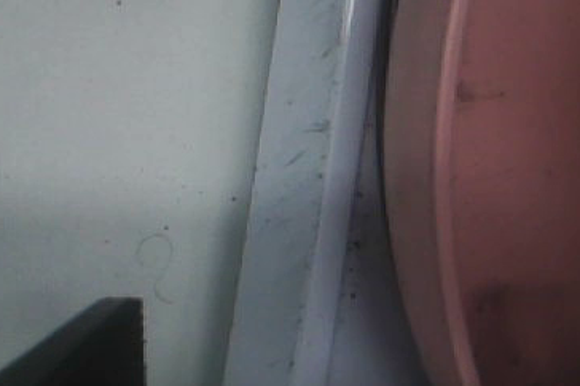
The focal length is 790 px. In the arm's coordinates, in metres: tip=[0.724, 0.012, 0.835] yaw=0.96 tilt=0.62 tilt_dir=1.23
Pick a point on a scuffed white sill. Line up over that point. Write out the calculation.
Scuffed white sill: pixel (308, 196)
Where the gripper would land: (176, 217)
Gap right in the picture ≈ 0.014 m
Gap up in the picture ≈ 0.011 m
Picture right, in the arm's axes = (cos(yaw), sin(yaw)) = (cos(0.96), sin(0.96)) = (0.574, 0.819)
Picture up, in the arm's axes = (-sin(yaw), cos(yaw)) = (-0.819, 0.574)
Move = gap right × picture right + gap up × picture up = 0.014 × (0.574, 0.819) + 0.011 × (-0.819, 0.574) = (-0.001, 0.018) m
Goal = tip + move = (0.724, 0.012) + (-0.001, 0.018) = (0.723, 0.030) m
Length of the move = √((-0.001)² + 0.018²) = 0.018 m
Lined up before the move (within 0.02 m)? 0.018 < 0.02, so yes
